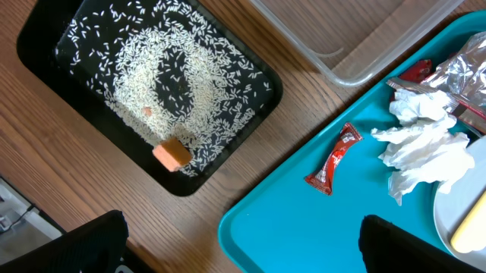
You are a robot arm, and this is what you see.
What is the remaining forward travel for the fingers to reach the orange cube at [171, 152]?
0.181 m
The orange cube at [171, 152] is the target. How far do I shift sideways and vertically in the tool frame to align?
left: 0.085 m, down: 0.072 m
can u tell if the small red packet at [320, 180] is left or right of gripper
right
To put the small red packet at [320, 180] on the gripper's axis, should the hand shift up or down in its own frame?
down
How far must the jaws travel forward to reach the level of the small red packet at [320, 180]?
0.168 m
